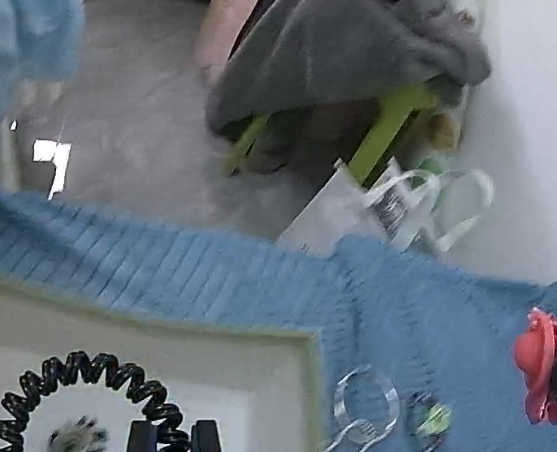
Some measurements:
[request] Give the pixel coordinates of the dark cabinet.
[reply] I can't find the dark cabinet in this picture.
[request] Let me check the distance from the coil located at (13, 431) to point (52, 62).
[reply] I get 59.4 cm.
